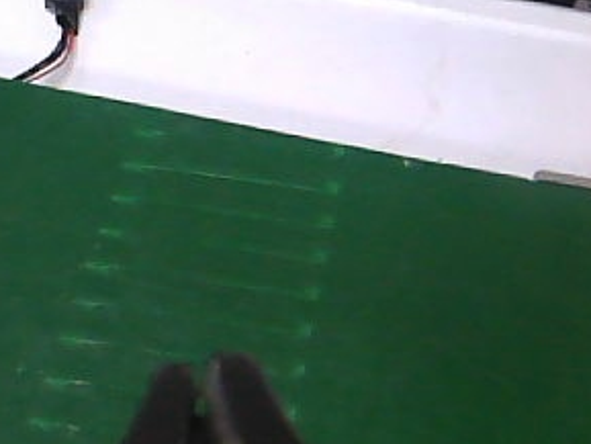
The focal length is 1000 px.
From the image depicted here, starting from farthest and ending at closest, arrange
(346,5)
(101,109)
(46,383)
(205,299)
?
(346,5) → (101,109) → (205,299) → (46,383)

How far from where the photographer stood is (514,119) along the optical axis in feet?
1.587

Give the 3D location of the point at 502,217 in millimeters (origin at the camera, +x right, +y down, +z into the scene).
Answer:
(72, -2, 365)

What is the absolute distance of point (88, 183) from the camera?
1.174ft

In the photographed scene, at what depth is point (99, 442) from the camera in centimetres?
30.5

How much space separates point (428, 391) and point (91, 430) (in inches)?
4.16

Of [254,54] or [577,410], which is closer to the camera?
[577,410]

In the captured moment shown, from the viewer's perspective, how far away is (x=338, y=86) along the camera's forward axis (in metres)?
0.487

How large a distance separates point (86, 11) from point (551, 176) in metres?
0.252

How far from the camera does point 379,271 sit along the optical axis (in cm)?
34.8

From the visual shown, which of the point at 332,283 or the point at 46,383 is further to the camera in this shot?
the point at 332,283

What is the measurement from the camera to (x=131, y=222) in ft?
1.149

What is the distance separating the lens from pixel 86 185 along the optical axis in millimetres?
357

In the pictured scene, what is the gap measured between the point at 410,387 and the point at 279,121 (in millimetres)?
182

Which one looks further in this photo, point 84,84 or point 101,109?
point 84,84

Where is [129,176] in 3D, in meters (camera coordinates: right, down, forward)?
(-0.060, -0.016, 0.360)

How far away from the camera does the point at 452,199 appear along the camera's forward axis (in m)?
0.367

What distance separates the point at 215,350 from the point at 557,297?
11.6 cm

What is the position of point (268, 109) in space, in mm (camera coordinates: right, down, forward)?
(-12, -53, 475)

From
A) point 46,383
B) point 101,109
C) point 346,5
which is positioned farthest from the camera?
point 346,5

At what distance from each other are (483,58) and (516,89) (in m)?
0.024

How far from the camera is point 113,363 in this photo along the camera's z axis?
12.60 inches

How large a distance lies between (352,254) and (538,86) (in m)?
0.191
